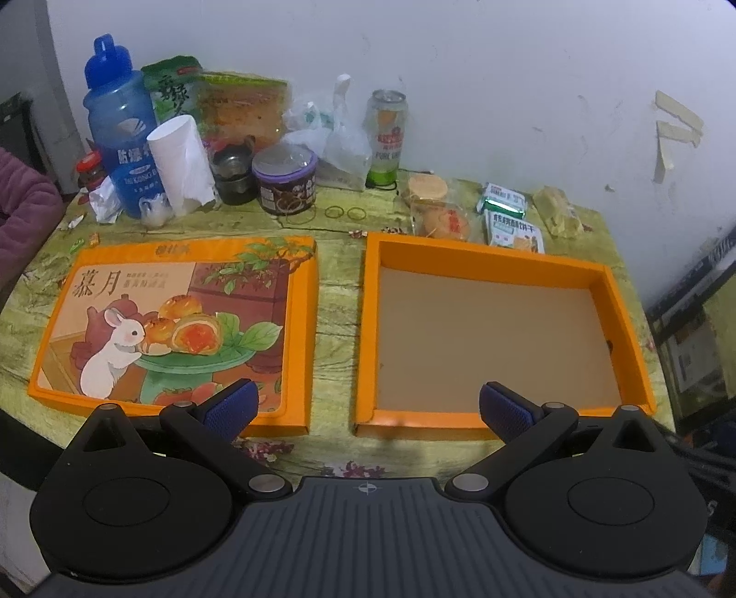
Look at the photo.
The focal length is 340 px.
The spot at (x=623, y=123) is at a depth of 17.8 in.
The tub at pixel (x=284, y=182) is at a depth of 18.5 in.
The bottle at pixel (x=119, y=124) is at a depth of 14.0 in.
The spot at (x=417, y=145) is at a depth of 22.5 in.
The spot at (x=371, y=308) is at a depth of 14.7 in.
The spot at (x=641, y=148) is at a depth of 18.8 in.
